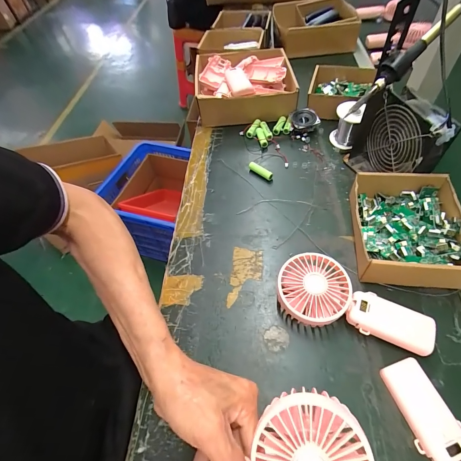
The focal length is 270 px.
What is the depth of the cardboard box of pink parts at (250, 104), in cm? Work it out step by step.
Opposite edges: (194, 87), (298, 87)
Actual span ≈ 24.1 cm
Apparent span = 298 - 194 = 104 px
Distance from the camera = focal length × actual span / apparent span = 270 × 24.1 / 104 = 62.6 cm
